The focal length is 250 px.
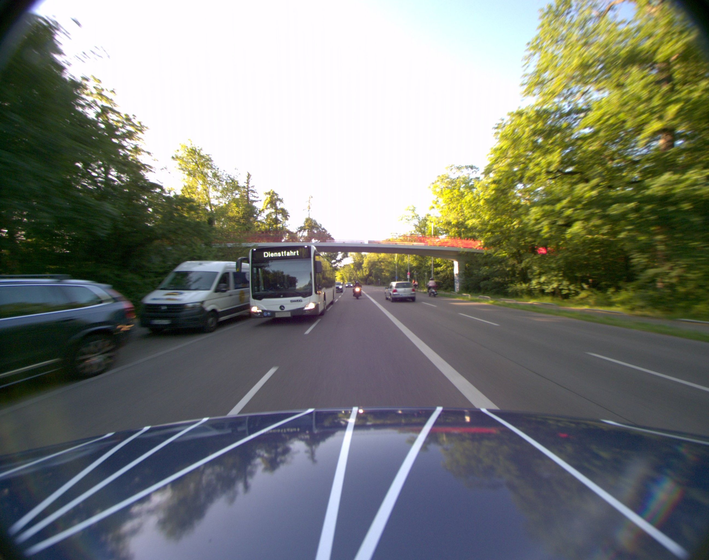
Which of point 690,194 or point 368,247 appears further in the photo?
point 368,247

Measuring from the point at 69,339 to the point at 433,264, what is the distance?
35.5 meters

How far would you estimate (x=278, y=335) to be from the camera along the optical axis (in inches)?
319

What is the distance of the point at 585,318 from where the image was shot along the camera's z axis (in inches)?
350

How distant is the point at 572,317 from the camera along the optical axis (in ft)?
30.8

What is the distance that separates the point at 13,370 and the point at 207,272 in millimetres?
5849

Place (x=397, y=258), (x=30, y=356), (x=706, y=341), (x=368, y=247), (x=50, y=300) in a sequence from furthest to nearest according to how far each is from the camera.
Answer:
(x=397, y=258) → (x=368, y=247) → (x=706, y=341) → (x=50, y=300) → (x=30, y=356)

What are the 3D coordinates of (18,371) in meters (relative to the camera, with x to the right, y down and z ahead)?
(-4.68, 1.23, 3.45)

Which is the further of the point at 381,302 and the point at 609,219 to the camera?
the point at 381,302

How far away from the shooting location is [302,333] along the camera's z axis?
8.18 m

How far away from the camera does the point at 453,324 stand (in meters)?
8.86

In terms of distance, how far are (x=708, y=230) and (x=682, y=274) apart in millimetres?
2445

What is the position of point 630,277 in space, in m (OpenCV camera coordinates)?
(18.74, -0.32, 17.00)

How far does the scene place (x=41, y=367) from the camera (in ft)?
12.1

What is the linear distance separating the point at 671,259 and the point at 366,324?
41.1ft

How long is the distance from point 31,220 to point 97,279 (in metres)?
5.49

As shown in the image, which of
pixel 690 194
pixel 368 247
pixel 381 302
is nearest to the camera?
pixel 690 194

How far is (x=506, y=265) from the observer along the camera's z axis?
21.6 m

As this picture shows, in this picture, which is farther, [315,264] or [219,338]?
[315,264]

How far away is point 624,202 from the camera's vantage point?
31.9 feet

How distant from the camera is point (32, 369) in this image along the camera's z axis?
3.60 m

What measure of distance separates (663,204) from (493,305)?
7166mm

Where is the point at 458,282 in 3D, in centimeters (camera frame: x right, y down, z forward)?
(1276, -3, 3103)
